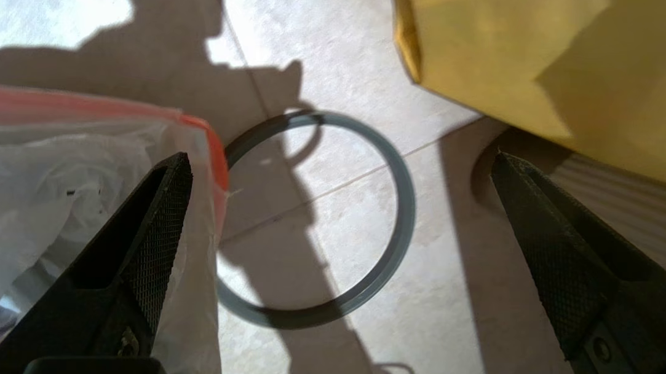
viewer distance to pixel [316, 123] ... 40.8 centimeters
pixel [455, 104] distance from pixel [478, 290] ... 29.1 centimeters
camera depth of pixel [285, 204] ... 43.3 centimeters
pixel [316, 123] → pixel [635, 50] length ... 26.0 centimeters
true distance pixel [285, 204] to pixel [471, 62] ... 23.2 centimeters
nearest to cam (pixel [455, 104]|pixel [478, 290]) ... pixel [455, 104]
